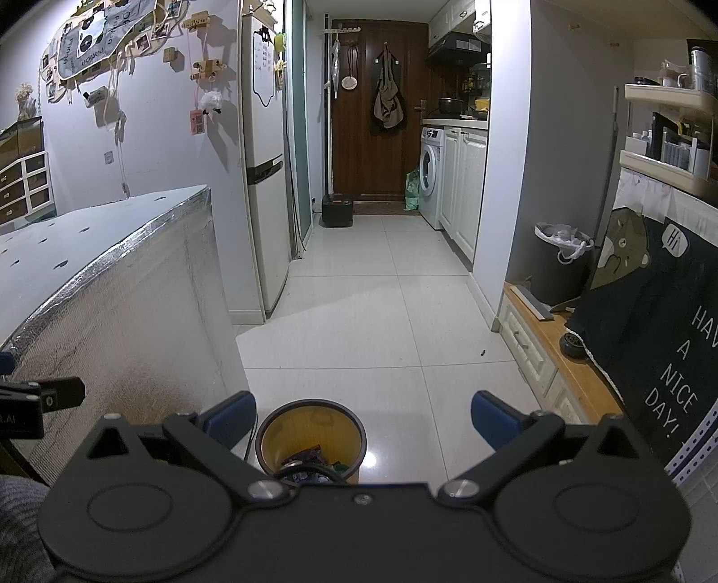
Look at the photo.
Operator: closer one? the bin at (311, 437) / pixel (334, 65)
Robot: Should be the bin at (311, 437).
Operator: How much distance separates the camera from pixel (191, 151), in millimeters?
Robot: I'd estimate 1064 millimeters.
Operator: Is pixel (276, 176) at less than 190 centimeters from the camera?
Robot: Yes
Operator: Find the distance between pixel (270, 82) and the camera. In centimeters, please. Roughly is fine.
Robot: Depth: 118 centimeters.
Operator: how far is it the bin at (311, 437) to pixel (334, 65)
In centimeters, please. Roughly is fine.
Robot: Straight line: 288 centimeters.
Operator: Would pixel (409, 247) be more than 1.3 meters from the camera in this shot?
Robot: Yes
